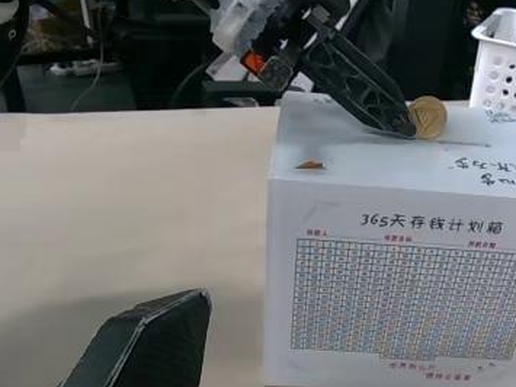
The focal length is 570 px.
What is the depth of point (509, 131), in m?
0.347
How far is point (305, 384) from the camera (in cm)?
33.5
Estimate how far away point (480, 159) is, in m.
0.311
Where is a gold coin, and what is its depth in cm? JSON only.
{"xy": [428, 112], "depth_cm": 32.2}
